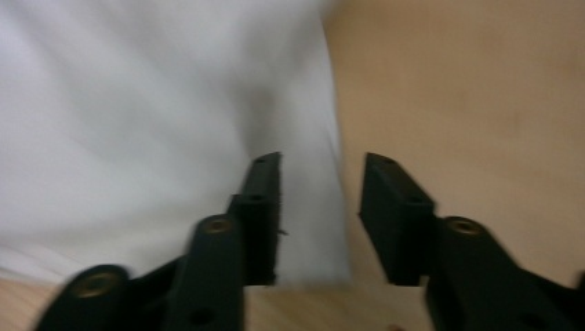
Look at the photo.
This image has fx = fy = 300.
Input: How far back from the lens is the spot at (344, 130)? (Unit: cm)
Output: around 17.2cm
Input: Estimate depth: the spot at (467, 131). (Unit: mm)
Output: around 174mm
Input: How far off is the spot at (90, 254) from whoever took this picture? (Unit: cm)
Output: around 14.9cm
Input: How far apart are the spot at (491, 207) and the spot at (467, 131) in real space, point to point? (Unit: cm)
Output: around 4.5cm
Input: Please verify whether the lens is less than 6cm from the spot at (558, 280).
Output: no
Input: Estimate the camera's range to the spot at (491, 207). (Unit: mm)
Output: around 156mm
